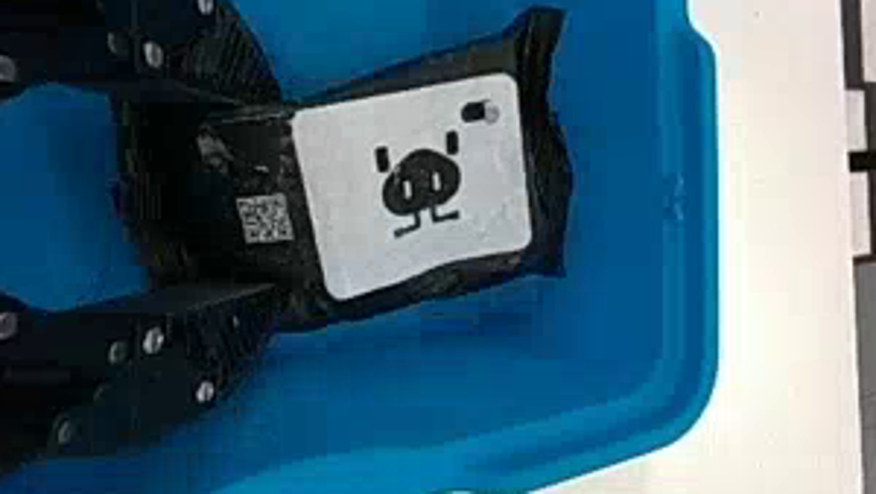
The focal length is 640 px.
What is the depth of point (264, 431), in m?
0.153
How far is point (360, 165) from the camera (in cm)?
18.2
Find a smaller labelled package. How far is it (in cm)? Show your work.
Pixel: (381, 191)
Edges: (188, 222), (561, 137)
Size in pixels = √((561 - 188)² + (222 - 137)²) = 383 px
Physical size ≈ 11.8 cm
Distance from the camera = focal length · physical size / size in pixels = 640 · 11.8 / 383 = 19.7 cm
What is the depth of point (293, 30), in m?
0.207
